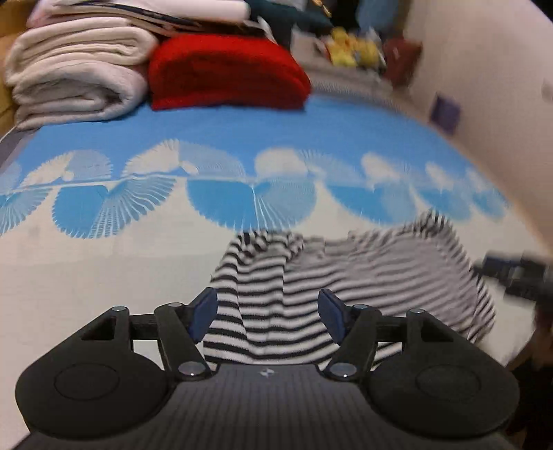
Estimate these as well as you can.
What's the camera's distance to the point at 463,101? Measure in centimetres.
114.2 cm
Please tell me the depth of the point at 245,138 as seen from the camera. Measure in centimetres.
70.4 cm
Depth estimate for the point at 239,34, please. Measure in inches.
27.4 in
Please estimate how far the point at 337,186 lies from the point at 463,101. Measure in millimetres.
1396 mm
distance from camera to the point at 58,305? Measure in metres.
0.259 m
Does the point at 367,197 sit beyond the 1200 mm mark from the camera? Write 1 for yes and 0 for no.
0
